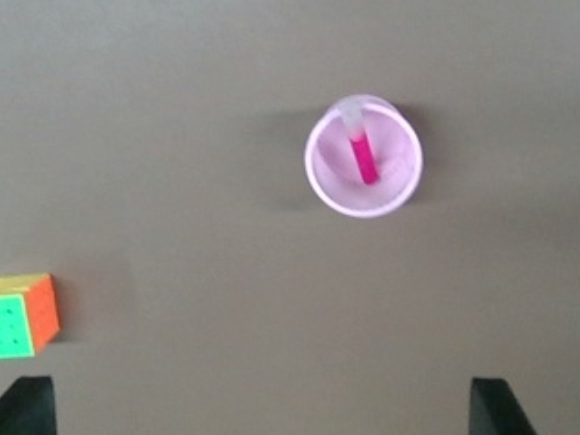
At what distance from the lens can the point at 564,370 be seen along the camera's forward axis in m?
0.68

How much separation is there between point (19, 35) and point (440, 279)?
0.45m

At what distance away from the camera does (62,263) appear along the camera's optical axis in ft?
2.28

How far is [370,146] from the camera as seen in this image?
23.07 inches

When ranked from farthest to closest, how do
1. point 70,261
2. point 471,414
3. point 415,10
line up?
point 70,261 > point 415,10 > point 471,414

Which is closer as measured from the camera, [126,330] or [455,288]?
[455,288]

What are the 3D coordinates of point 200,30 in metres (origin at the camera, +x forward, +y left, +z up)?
(0.625, 0.080, 0.169)

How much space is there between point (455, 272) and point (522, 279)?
0.205ft

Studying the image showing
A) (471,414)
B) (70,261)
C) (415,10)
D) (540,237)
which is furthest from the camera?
(70,261)

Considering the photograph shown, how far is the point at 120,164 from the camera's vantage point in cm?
66.5

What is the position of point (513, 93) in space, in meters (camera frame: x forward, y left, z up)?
(0.614, -0.198, 0.110)

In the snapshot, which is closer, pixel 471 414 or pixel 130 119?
pixel 471 414

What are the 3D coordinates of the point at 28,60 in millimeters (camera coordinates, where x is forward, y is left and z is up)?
(648, 243, 145)

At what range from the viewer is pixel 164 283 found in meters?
0.69

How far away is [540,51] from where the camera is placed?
1.975 ft

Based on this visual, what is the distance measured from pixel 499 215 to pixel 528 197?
0.03 meters

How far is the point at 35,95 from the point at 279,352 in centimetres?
33.6

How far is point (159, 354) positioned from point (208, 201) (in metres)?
0.17

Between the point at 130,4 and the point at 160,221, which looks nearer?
the point at 130,4

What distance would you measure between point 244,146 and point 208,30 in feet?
0.36

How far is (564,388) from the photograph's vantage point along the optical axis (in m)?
0.68

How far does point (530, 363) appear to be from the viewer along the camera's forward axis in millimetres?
677

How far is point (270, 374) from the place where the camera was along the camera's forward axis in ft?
2.31
